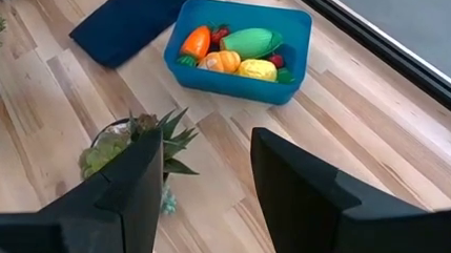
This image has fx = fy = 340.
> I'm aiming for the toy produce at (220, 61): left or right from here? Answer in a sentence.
Relative to the end effector, the toy produce at (220, 61) falls on the right.
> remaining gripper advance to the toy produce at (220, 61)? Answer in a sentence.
Only counting the approach direction, the toy produce at (220, 61) is forward of the fingertip plane by 35.4cm.
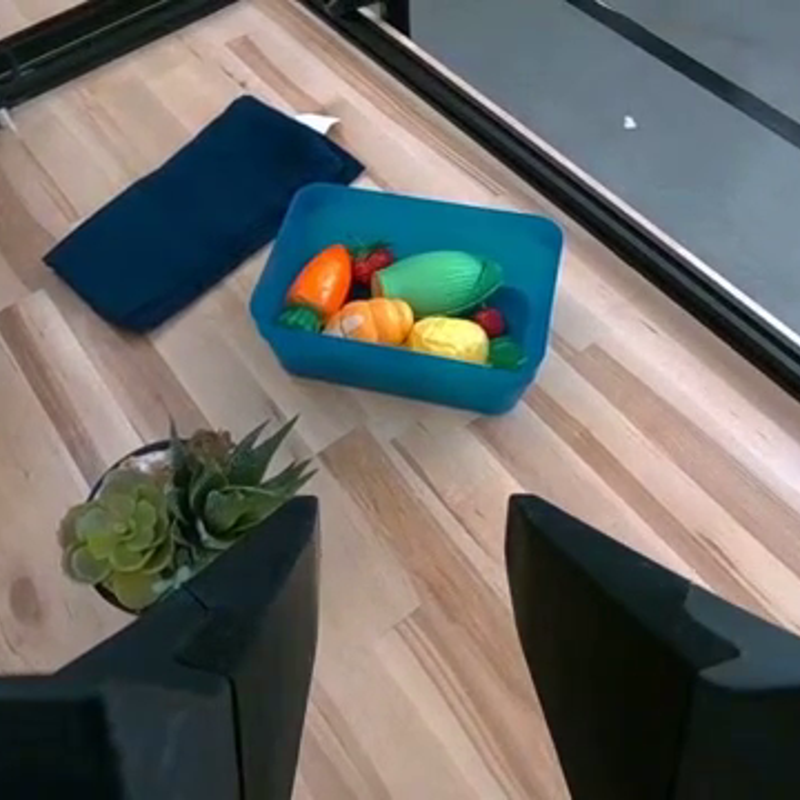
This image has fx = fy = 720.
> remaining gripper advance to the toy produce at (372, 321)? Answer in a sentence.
Only counting the approach direction, the toy produce at (372, 321) is forward of the fingertip plane by 35.8cm.
